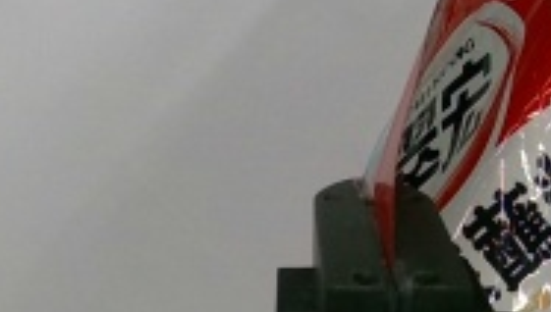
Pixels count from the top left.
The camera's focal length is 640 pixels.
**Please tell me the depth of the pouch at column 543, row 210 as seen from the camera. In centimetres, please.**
Approximately 18.7 centimetres

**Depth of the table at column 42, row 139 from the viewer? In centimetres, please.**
Approximately 29.8 centimetres

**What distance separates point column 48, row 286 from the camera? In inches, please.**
Approximately 10.4 inches

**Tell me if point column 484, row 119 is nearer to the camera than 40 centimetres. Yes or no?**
Yes

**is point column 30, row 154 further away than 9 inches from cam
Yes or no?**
Yes

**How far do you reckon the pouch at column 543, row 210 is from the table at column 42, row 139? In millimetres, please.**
Approximately 218 millimetres

